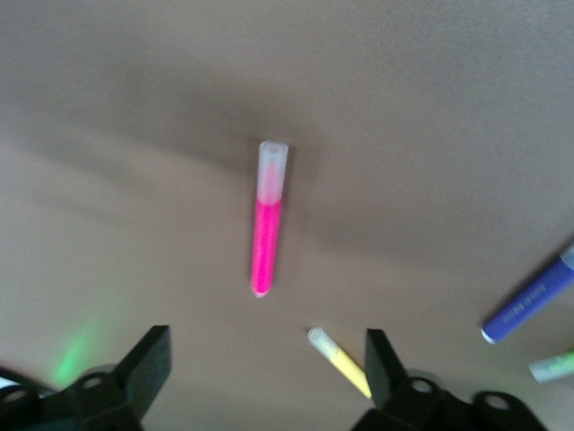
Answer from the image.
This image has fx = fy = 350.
gripper to the pink marker at <272, 152> move?? left right up down fwd back
Answer in cm. Number only. Count right and up and forward as positive. (0.1, 9.7, 4.0)
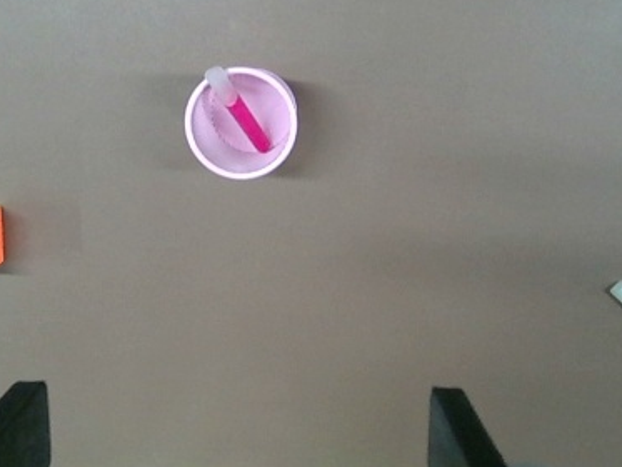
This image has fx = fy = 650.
gripper to the pink marker at <217, 75> move?? left right up down fwd back
Answer in cm. Number only. Positive means right and up and forward. (-3.8, 11.5, 34.9)
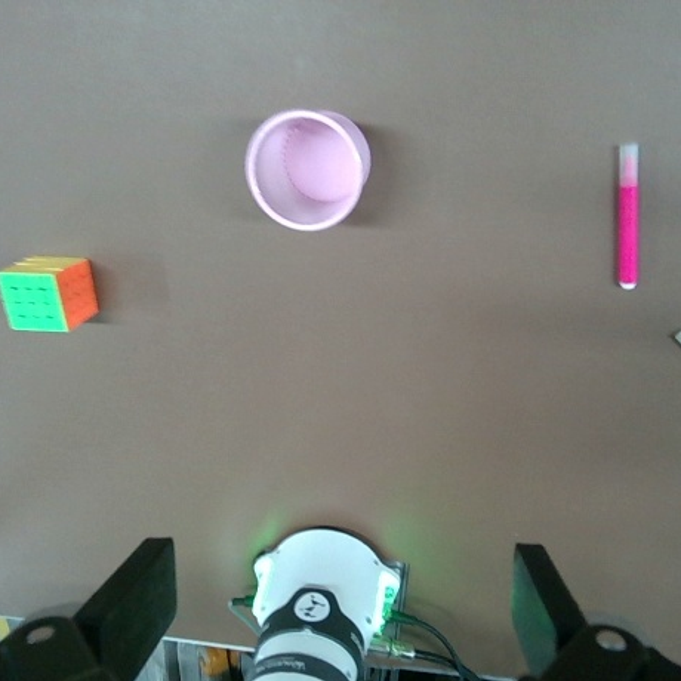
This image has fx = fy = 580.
gripper to the pink cup at <308, 156> move?? left right up down fwd back
Answer in cm. Number only. Positive means right and up and forward. (-5.6, 21.8, 38.0)
